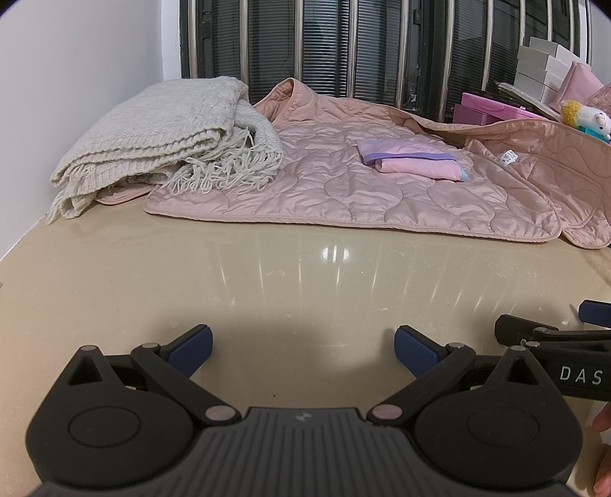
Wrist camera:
depth to the point at x=185, y=353:
109 mm.
the point at x=399, y=198 depth:
289 mm.
proximity winner the point at x=191, y=294 vs the point at x=246, y=251:
The point at x=191, y=294.
